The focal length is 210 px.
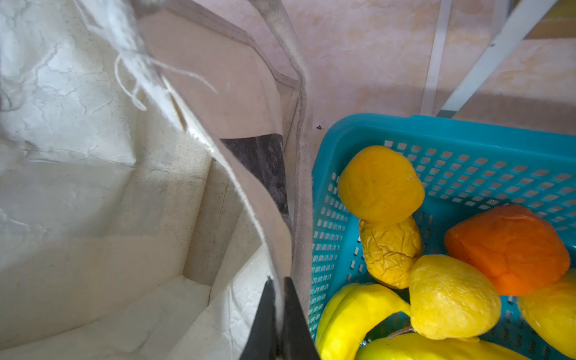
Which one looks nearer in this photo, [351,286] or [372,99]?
[351,286]

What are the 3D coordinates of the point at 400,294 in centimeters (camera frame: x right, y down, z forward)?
(11.1, 10.7, 21.6)

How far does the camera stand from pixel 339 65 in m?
0.310

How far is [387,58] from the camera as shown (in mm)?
288

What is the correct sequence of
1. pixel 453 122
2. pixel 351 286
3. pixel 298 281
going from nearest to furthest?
1. pixel 298 281
2. pixel 453 122
3. pixel 351 286

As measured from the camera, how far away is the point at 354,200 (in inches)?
6.71

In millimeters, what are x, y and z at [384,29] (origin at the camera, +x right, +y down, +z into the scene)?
(139, -204, 297)

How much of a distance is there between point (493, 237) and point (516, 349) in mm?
114

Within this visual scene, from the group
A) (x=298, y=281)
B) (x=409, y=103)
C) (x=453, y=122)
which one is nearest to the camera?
(x=298, y=281)

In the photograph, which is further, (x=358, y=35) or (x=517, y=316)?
(x=358, y=35)

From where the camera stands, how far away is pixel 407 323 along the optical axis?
0.221 meters

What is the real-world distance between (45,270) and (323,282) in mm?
271

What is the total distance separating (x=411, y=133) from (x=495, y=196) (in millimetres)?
100

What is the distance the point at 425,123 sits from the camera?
0.161m

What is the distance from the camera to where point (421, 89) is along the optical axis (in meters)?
0.265

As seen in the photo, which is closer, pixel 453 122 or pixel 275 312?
pixel 275 312

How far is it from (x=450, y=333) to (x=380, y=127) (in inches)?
5.97

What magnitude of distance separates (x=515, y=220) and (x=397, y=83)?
0.617 feet

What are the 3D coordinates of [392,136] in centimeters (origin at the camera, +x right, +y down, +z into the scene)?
(8.6, -3.4, 17.3)

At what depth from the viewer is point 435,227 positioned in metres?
0.233

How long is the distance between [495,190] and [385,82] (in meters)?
0.171

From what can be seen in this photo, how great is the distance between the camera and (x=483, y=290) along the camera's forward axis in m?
0.152

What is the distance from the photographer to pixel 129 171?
247 millimetres
